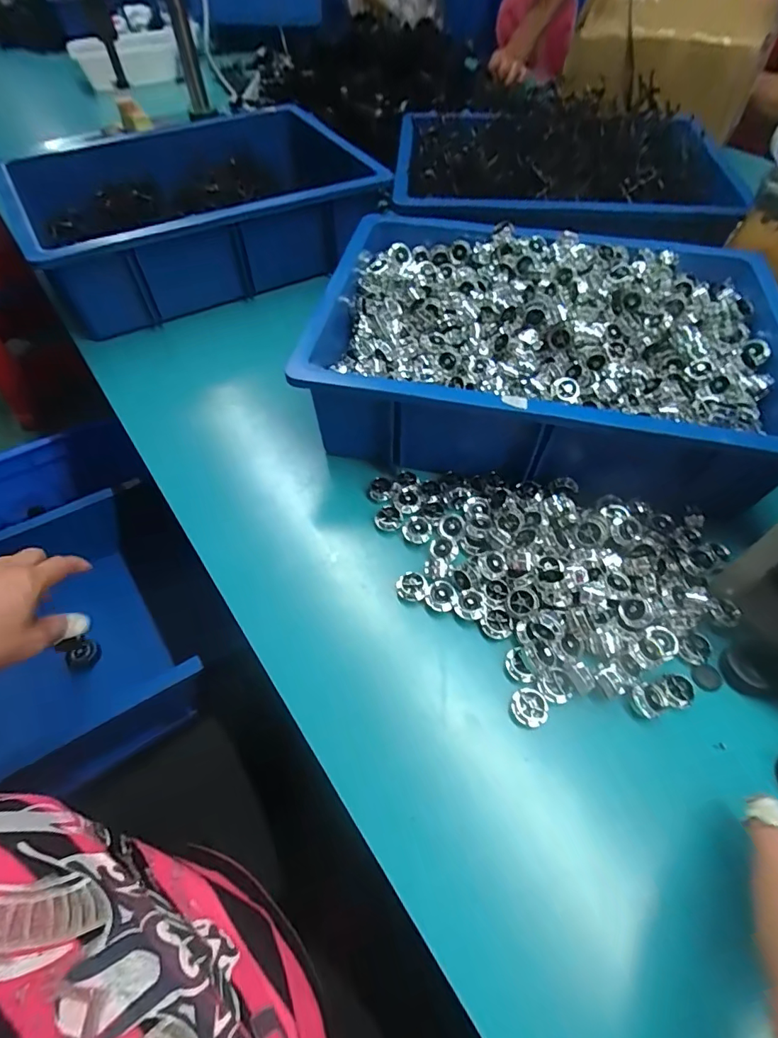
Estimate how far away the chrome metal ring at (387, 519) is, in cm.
42.9
